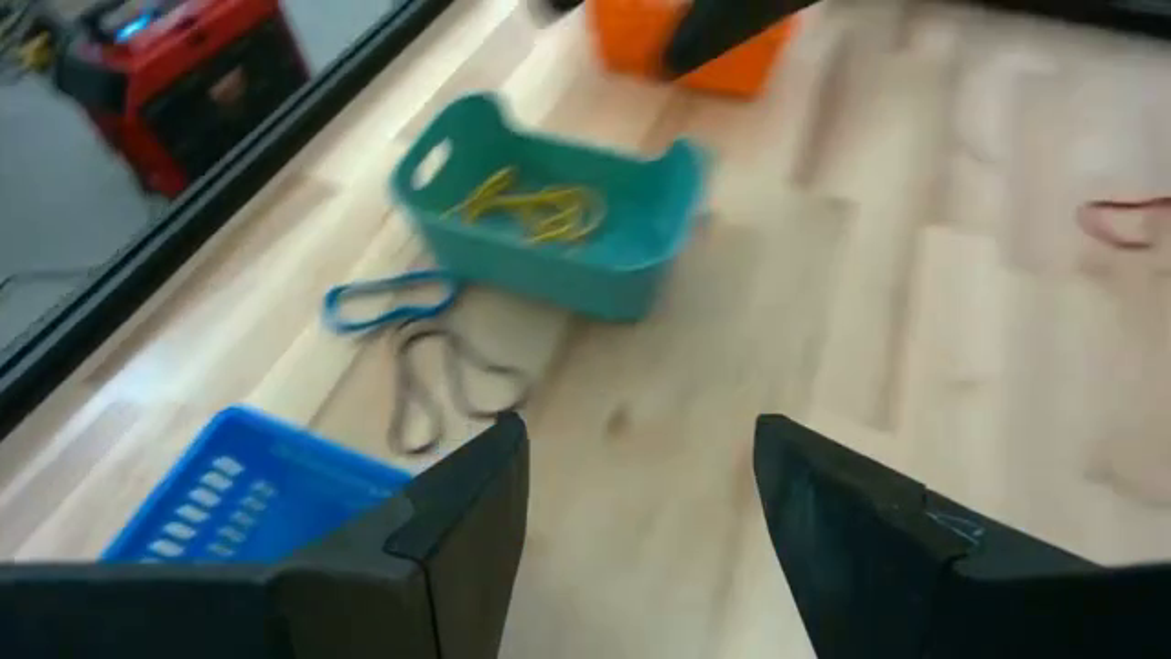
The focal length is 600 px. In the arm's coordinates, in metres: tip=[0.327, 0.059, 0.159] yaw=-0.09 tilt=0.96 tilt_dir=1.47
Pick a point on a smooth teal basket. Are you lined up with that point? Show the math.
Smooth teal basket: at (599, 277)
Spot straight below the gripper: (613, 613)
Offset right in the picture ~ -0.005 m
Offset up in the picture ~ 0.138 m
Picture right, in the arm's axes = (cos(yaw), sin(yaw)) = (cos(-0.09), sin(-0.09)) = (0.996, -0.090)
Picture up, in the arm's axes = (-sin(yaw), cos(yaw)) = (0.090, 0.996)
Move = offset right * picture right + offset up * picture up = -0.005 * (0.996, -0.090) + 0.138 * (0.090, 0.996) = (0.007, 0.138) m
Goal = tip + move = (0.327, 0.059) + (0.007, 0.138) = (0.334, 0.197) m
Distance to move = sqrt(0.007**2 + 0.138**2) = 0.138 m
Lined up (within 0.02 m)? 0.138 >= 0.02, so no
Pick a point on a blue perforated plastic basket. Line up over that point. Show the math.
Blue perforated plastic basket: at (266, 486)
Spot straight below the gripper: (613, 613)
Offset right in the picture ~ -0.152 m
Offset up in the picture ~ 0.048 m
Picture right, in the arm's axes = (cos(yaw), sin(yaw)) = (cos(-0.09), sin(-0.09)) = (0.996, -0.090)
Picture up, in the arm's axes = (-sin(yaw), cos(yaw)) = (0.090, 0.996)
Move = offset right * picture right + offset up * picture up = -0.152 * (0.996, -0.090) + 0.048 * (0.090, 0.996) = (-0.147, 0.061) m
Goal = tip + move = (0.327, 0.059) + (-0.147, 0.061) = (0.180, 0.120) m
Distance to move = sqrt((-0.147)**2 + 0.061**2) = 0.159 m
Lined up to begin with (within 0.02 m)? 0.159 >= 0.02, so no
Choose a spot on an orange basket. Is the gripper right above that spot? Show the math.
Orange basket: at (745, 70)
Spot straight below the gripper: (613, 613)
Offset right in the picture ~ 0.099 m
Offset up in the picture ~ 0.342 m
Picture right, in the arm's axes = (cos(yaw), sin(yaw)) = (cos(-0.09), sin(-0.09)) = (0.996, -0.090)
Picture up, in the arm's axes = (-sin(yaw), cos(yaw)) = (0.090, 0.996)
Move = offset right * picture right + offset up * picture up = 0.099 * (0.996, -0.090) + 0.342 * (0.090, 0.996) = (0.129, 0.332) m
Goal = tip + move = (0.327, 0.059) + (0.129, 0.332) = (0.456, 0.391) m
Distance to move = sqrt(0.129**2 + 0.332**2) = 0.356 m
Lined up (within 0.02 m)? 0.356 >= 0.02, so no
